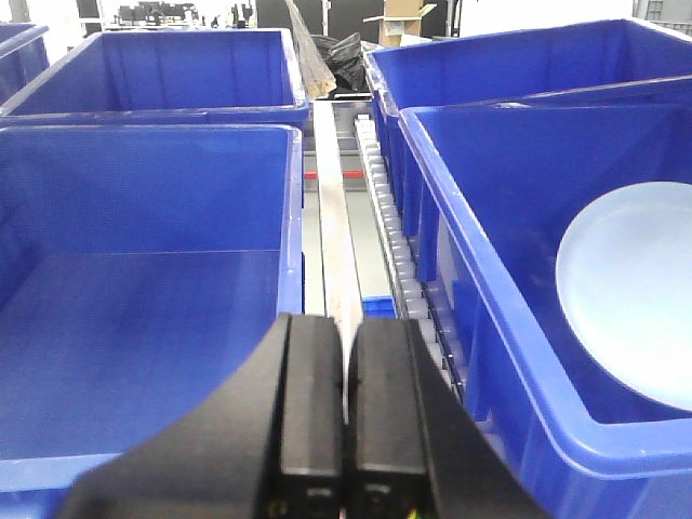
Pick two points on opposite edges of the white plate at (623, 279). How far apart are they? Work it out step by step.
Real size: about 16.8 cm
Endpoints: (623, 188), (623, 383)
Apparent size = 383 - 188 = 195 px
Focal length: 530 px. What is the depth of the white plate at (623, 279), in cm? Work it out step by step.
Distance = focal length * real size / apparent size = 530 * 16.8 / 195 = 45.7 cm
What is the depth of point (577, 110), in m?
0.62
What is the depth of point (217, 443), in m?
0.07
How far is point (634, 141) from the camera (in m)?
0.64
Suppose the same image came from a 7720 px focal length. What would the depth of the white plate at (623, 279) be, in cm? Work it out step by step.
Distance = focal length * real size / apparent size = 7720 * 16.8 / 195 = 665.1 cm
